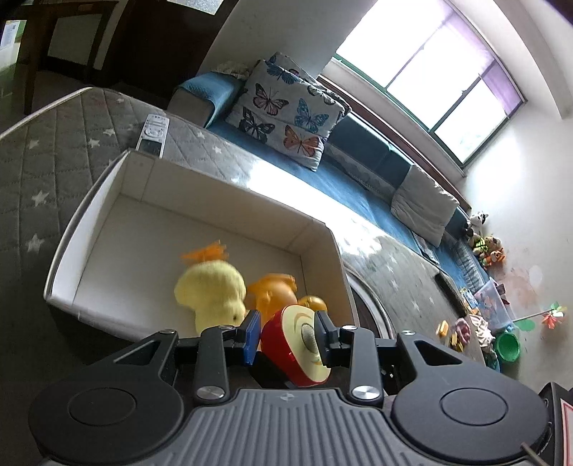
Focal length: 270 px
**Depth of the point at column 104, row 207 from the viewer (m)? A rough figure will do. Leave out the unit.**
0.22

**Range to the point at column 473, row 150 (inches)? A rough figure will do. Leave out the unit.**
96

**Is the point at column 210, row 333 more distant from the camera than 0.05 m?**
yes

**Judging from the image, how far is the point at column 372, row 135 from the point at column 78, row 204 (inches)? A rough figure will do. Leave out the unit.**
74

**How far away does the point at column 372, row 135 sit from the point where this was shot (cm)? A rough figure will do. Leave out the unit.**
171

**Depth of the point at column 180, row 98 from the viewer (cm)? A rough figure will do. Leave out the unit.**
94

